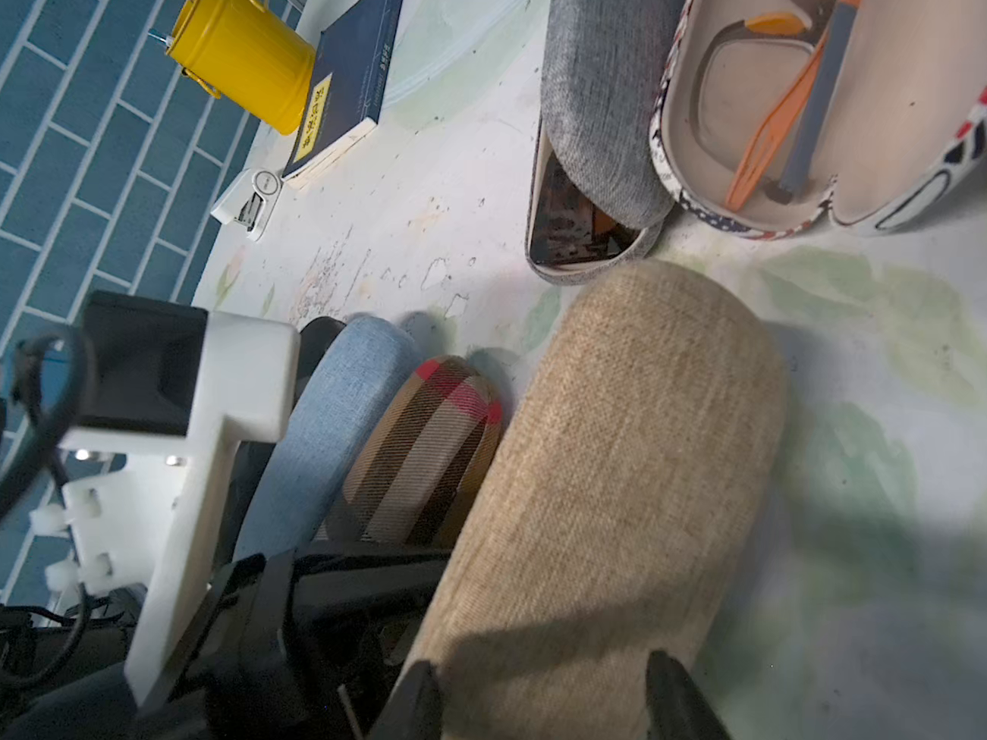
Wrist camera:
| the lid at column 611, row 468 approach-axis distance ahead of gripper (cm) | 3.0 |
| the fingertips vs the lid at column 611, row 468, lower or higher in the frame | lower |
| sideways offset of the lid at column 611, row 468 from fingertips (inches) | right by 0.6 |
